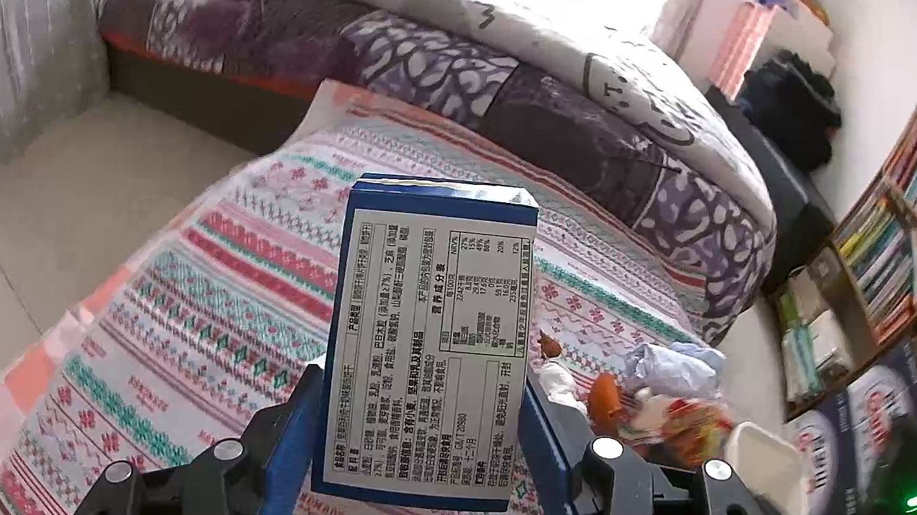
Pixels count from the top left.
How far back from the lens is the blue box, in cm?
10.5cm
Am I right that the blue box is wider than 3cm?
Yes
